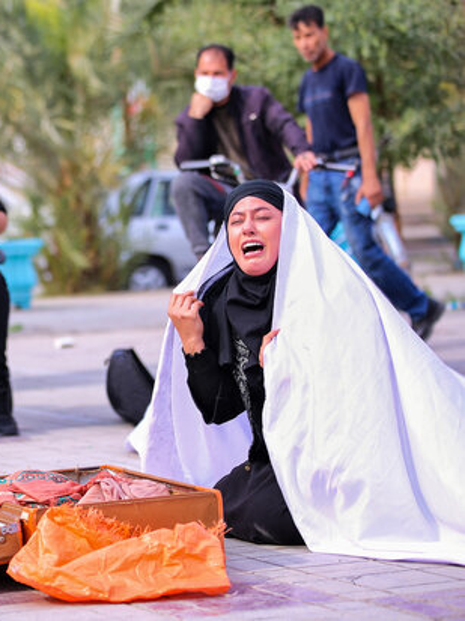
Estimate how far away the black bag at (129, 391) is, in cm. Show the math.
Endpoints: (131, 347), (128, 423)
Physical span: about 39.2 cm
Span in the image = sqrt((131 - 128)^2 + (423 - 347)^2) = 76 px
Focal length: about 2840 px
Depth = focal length * physical span / span in the image = 2840 * 39.2 / 76 = 1464.8 cm
